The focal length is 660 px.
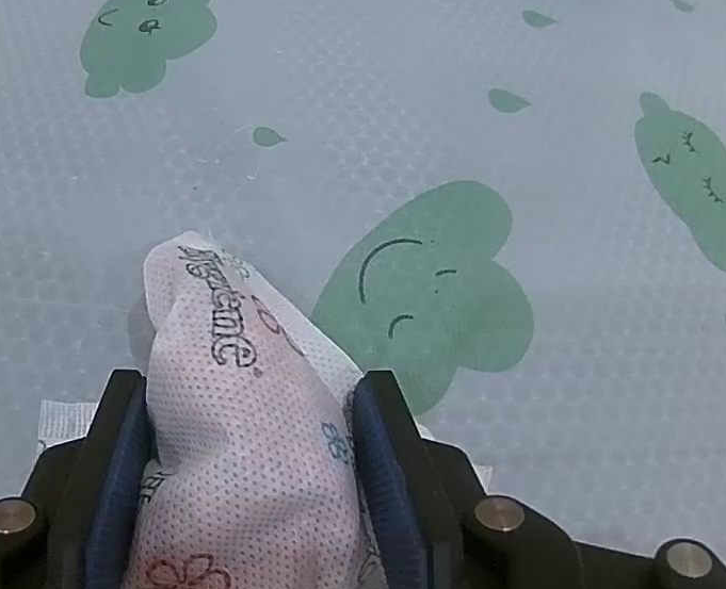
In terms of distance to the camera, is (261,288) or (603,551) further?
(261,288)

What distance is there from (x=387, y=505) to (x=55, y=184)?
0.374 ft

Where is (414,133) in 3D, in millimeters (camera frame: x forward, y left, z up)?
(175, -15, 43)

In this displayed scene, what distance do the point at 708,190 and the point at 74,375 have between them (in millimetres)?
182

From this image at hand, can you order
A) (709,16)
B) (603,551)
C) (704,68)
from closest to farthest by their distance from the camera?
(603,551)
(704,68)
(709,16)

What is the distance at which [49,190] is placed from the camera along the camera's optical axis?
148 millimetres

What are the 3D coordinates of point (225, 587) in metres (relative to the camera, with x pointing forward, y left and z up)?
(0.088, 0.018, -0.043)

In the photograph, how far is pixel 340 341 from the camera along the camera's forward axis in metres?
0.137

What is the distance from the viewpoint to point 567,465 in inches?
5.05

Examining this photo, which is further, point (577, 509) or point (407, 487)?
point (577, 509)

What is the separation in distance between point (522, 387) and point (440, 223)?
45 mm

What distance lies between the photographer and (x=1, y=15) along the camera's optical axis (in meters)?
0.187

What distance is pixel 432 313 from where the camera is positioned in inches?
5.68

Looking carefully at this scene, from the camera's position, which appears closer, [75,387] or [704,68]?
[75,387]

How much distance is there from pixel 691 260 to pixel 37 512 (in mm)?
164

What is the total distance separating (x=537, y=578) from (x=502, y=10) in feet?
0.665

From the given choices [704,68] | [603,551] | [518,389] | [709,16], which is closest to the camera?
[603,551]

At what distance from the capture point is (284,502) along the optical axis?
3.69 inches

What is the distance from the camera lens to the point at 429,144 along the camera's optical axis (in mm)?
174

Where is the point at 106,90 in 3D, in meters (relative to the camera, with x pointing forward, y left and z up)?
(0.170, 0.072, 0.058)

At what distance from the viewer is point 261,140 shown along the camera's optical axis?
0.166m

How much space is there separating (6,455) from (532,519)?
0.311ft

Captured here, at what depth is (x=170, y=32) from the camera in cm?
18.8
